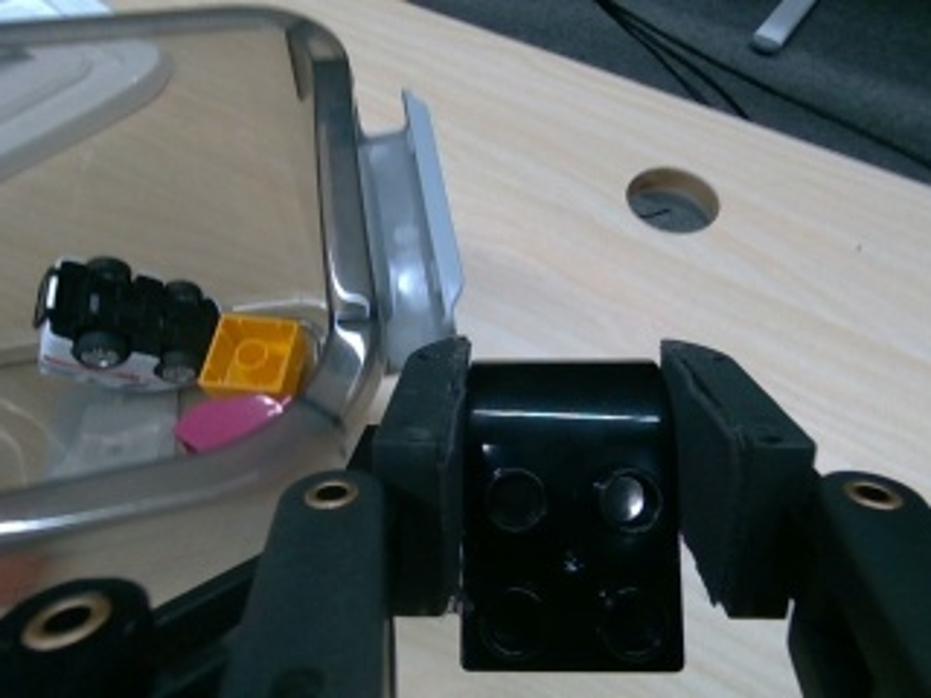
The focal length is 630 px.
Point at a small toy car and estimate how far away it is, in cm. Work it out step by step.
Position in the image: (120, 318)
Opposite edges: (106, 386), (136, 273)
Size in pixels = sqrt((136 - 106)**2 + (386 - 273)**2) = 117 px
Actual size ~ 4.6 cm
Distance = focal length * actual size / size in pixels = 630 * 4.6 / 117 = 24.8 cm
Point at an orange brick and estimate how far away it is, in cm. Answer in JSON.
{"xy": [251, 353], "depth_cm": 25.4}
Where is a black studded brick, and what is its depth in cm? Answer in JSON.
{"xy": [565, 510], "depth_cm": 8.7}
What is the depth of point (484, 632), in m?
0.09
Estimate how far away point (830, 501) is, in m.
0.07
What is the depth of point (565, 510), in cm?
8.7
